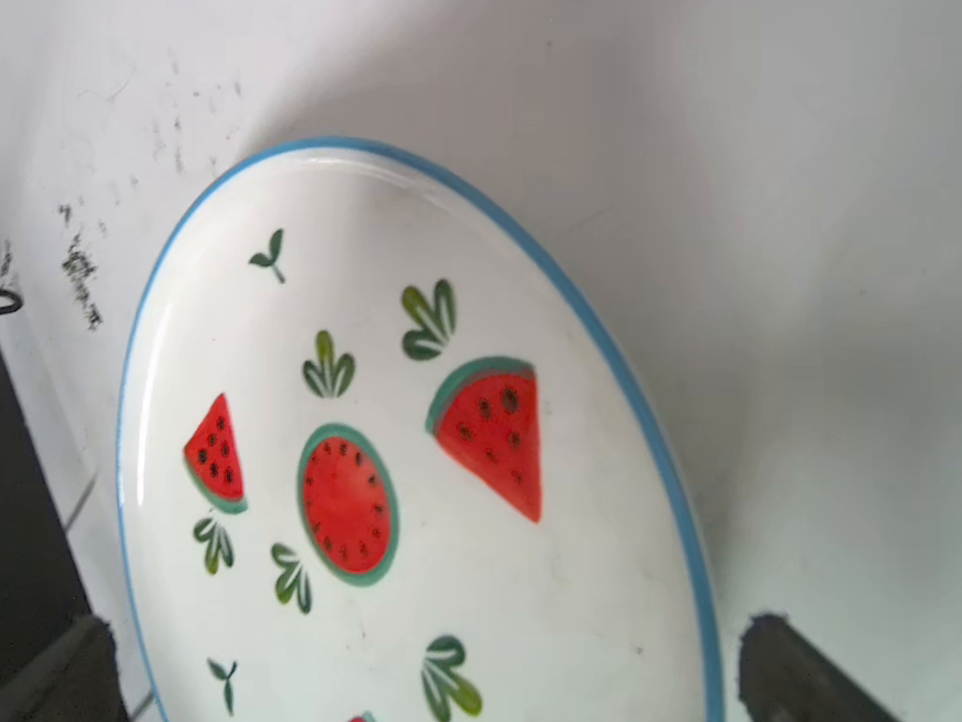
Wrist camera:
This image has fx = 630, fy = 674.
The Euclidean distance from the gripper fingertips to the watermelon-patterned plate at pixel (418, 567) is 68 mm.
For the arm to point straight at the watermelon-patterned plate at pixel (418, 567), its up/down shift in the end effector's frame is 44 mm down.
